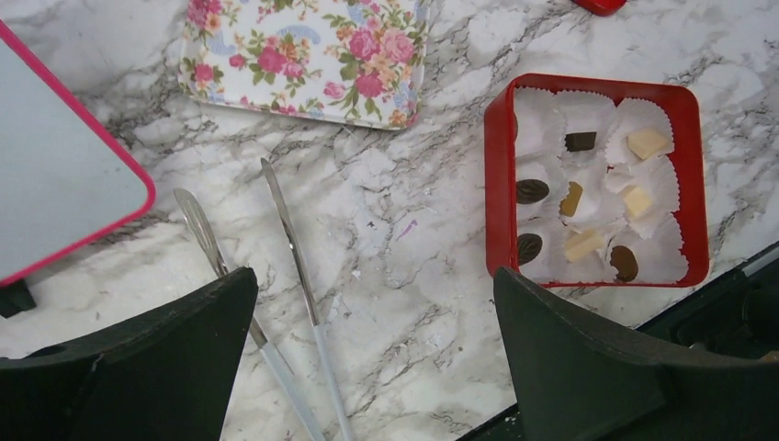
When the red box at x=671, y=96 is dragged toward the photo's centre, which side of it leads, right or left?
Left.
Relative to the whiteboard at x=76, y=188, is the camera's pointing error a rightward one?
Yes.
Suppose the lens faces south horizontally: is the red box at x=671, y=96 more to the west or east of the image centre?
West.
